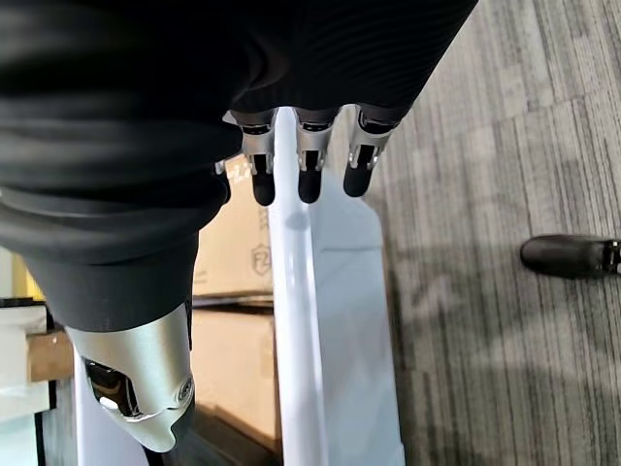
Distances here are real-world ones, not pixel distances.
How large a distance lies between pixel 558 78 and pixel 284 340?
63.6 cm

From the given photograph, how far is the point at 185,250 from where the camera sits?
0.228 feet

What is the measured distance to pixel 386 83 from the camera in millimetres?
81

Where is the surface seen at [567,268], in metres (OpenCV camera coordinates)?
(0.417, 0.030, 0.469)

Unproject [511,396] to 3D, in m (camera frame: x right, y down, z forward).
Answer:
(0.369, 0.252, 0.522)

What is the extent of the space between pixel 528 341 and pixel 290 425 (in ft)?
1.608

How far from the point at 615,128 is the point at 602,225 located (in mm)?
154

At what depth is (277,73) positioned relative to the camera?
0.222ft

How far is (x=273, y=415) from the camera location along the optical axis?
313 millimetres

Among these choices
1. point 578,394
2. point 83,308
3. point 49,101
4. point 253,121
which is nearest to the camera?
point 49,101

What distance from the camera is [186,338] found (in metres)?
0.084

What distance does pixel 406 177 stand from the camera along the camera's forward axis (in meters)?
0.616

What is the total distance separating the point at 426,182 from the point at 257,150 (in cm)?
53.4

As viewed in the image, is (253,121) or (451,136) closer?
(253,121)

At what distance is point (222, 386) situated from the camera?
0.361 metres

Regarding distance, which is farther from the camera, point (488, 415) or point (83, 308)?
point (488, 415)

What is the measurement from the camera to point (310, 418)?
0.728 feet

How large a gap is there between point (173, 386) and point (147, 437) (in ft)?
0.067

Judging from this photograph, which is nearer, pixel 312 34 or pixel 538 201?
pixel 312 34

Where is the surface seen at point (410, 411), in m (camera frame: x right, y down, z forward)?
(0.227, 0.320, 0.603)

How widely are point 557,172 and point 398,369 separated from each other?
447 mm

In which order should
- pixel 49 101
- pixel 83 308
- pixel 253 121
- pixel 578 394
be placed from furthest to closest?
pixel 578 394 > pixel 253 121 > pixel 83 308 > pixel 49 101

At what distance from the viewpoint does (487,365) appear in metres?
0.541
